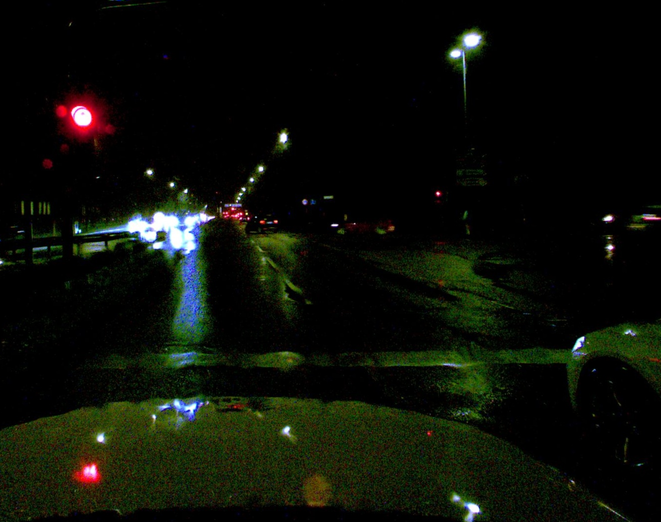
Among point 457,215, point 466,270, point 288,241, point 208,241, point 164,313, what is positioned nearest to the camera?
point 164,313

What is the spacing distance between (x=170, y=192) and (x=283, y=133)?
858 inches

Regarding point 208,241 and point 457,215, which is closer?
point 208,241

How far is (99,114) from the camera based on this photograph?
26.3 feet

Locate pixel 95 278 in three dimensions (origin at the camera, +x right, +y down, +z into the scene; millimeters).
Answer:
(-4879, 416, 9389)

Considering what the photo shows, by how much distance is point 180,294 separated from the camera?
9.28m

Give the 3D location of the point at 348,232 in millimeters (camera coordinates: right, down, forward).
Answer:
(1071, -1908, 33564)

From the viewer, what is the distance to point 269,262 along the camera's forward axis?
49.1 feet

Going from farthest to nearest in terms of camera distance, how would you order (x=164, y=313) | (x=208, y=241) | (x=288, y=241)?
(x=208, y=241), (x=288, y=241), (x=164, y=313)

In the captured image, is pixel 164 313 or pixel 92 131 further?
pixel 92 131

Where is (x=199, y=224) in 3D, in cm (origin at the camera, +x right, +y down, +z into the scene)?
(-1138, -306, 4080)

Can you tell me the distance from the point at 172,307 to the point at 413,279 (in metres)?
5.73

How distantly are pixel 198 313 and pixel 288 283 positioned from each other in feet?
11.6

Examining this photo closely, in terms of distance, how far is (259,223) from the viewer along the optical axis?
39.4 m

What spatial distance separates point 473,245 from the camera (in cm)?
2132

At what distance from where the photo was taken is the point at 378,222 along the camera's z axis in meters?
33.2

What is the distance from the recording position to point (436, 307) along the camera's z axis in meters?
8.40

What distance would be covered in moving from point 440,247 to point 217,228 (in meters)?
24.5

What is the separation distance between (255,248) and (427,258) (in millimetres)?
7456

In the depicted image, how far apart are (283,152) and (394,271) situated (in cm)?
5637

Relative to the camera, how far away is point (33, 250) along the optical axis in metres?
12.0

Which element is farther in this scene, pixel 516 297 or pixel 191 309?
pixel 516 297

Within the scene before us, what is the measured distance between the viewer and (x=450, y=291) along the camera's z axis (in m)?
10.2
